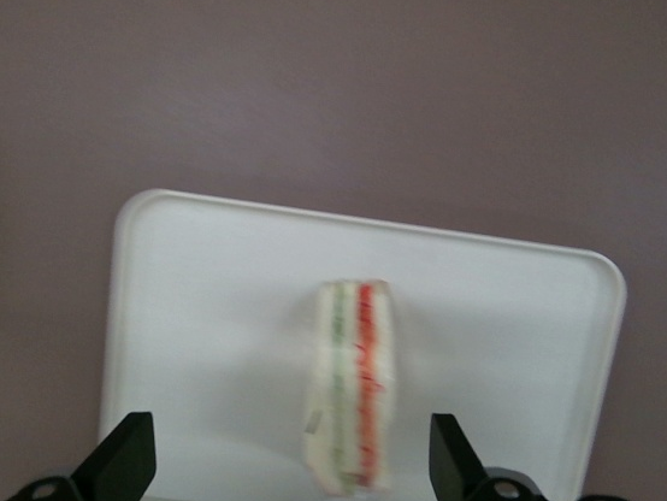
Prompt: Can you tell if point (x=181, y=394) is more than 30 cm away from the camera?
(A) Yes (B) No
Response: A

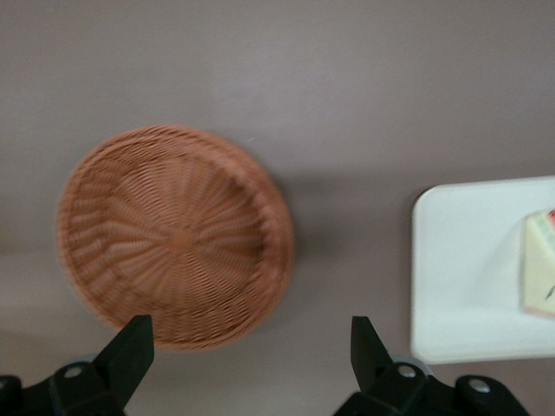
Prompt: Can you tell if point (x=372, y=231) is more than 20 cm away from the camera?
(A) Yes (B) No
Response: A

